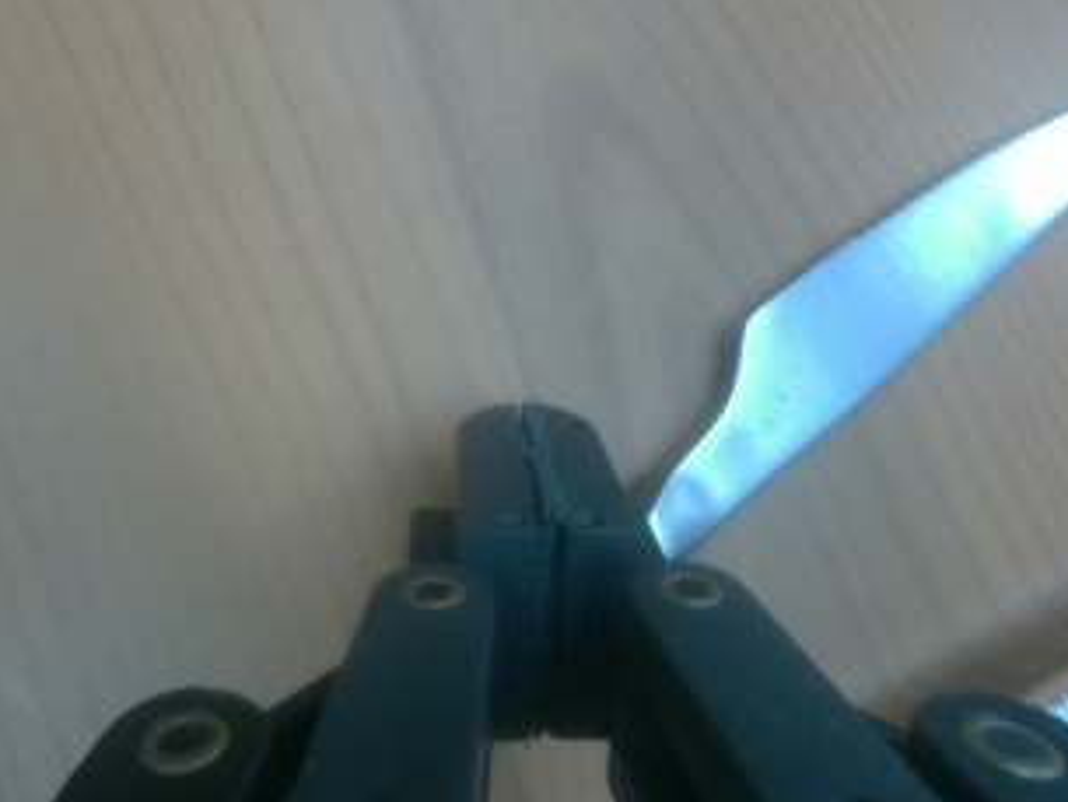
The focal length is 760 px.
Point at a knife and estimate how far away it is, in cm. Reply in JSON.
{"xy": [919, 257], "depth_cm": 13.0}
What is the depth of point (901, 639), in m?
0.125
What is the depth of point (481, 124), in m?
0.121
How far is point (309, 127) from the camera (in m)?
0.117
